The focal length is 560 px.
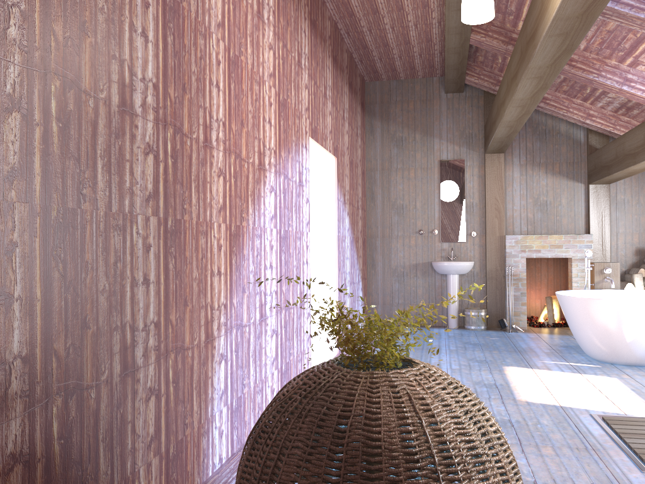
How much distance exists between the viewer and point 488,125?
731 cm

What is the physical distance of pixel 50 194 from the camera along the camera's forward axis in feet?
5.64

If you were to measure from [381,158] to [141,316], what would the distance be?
21.3ft

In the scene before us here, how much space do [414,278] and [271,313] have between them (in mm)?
4655

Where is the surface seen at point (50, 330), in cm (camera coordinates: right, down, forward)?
(-83, 27, 171)

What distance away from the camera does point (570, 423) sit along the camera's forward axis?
3621mm

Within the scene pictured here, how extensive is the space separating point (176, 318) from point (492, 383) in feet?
10.3

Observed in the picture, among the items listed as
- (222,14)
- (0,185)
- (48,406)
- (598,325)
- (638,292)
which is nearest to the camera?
(0,185)

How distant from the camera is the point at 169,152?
8.07ft

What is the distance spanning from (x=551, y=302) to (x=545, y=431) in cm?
498

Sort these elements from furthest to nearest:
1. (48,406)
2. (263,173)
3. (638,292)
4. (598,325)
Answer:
1. (638,292)
2. (598,325)
3. (263,173)
4. (48,406)

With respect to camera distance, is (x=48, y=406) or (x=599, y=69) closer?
(x=48, y=406)

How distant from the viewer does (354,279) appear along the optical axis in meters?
7.28

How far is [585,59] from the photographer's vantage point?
5663 millimetres

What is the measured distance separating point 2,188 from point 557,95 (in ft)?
23.2

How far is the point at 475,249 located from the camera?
8.03m

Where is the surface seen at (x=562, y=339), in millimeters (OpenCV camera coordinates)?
(2950, 1195, 6856)

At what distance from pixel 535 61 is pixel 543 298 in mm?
5791

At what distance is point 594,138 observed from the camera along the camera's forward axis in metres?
7.63

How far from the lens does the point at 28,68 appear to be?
5.35ft

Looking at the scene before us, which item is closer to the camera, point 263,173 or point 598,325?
point 263,173

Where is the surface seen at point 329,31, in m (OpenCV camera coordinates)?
(0.08, -2.22, 5.89)

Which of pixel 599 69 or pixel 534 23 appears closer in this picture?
pixel 534 23
